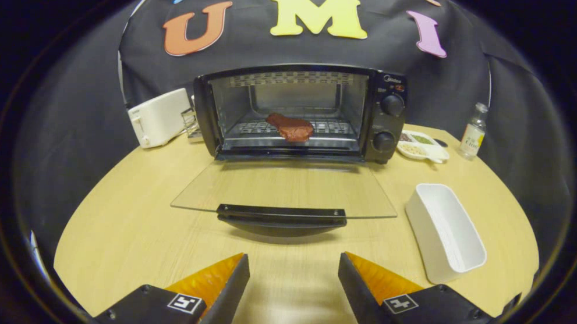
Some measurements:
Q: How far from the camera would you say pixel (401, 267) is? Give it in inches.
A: 5.8in
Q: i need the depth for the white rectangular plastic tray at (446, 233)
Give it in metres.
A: 0.177m
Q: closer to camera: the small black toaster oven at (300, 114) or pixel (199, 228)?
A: pixel (199, 228)
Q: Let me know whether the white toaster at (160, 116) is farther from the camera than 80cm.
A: no
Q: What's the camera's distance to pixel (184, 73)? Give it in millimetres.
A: 602mm
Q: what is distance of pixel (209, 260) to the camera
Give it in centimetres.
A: 17.1cm
